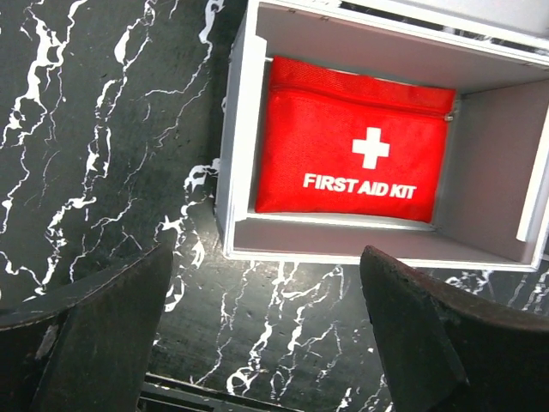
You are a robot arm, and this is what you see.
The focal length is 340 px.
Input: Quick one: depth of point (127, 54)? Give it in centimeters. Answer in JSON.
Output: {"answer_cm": 28.5}
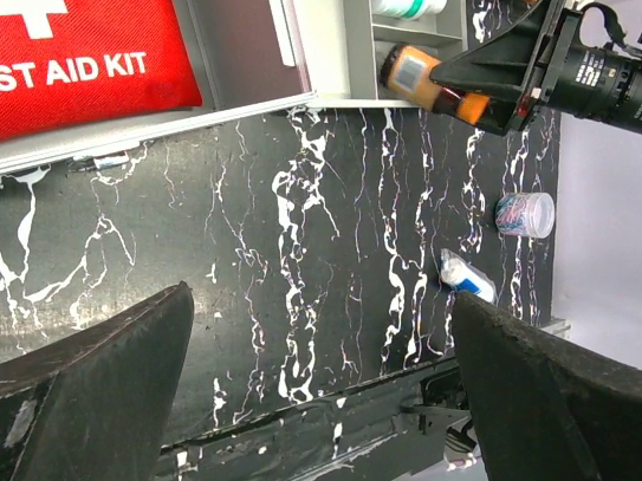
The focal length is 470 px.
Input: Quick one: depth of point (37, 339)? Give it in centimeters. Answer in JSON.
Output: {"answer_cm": 29.6}
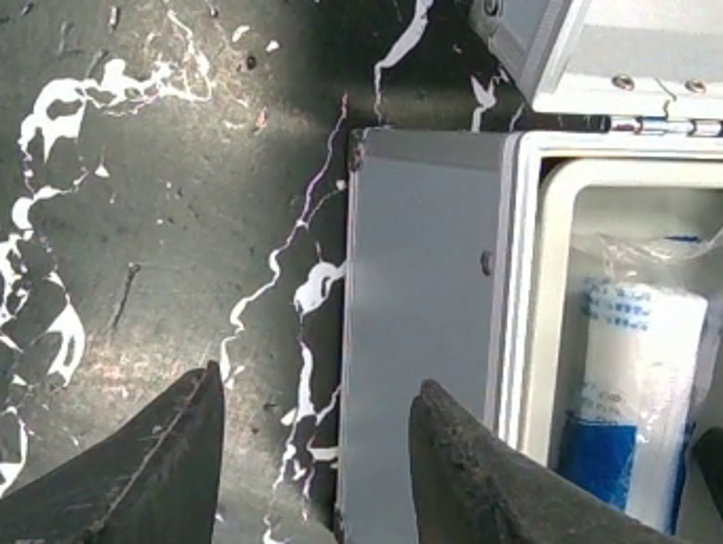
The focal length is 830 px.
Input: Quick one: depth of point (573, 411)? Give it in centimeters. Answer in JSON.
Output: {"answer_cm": 24.4}
